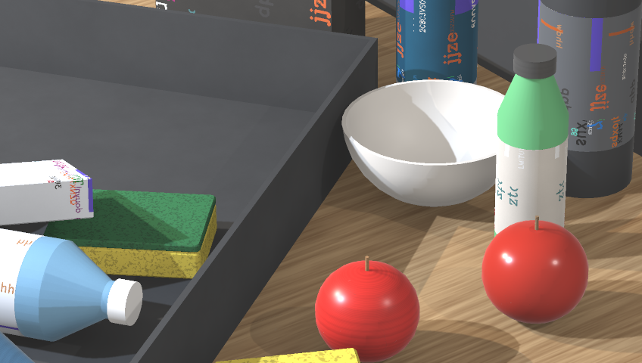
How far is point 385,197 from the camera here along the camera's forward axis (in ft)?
5.671

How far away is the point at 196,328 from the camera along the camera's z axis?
1495 mm

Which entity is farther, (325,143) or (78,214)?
(325,143)

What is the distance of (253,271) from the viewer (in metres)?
1.590

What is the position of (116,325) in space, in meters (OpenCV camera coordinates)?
(-0.141, 0.099, 1.572)

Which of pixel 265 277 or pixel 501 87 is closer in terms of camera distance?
pixel 265 277

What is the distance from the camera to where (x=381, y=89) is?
1.762 metres

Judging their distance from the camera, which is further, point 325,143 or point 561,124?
point 325,143

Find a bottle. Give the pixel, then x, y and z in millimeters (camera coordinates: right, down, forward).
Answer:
(531,142), at (147, -27, 1593)

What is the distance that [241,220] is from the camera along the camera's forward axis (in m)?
1.553

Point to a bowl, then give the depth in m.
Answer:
(425, 137), 1.776 m

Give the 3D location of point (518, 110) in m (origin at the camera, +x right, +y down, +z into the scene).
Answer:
(0.138, -0.049, 1.589)

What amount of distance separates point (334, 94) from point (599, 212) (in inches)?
8.55

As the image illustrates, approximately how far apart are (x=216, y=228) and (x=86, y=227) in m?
0.101

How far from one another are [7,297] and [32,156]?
284 millimetres

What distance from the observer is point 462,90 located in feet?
5.805

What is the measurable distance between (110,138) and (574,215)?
14.88 inches

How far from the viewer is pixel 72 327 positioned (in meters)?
1.532

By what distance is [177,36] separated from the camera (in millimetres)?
1855
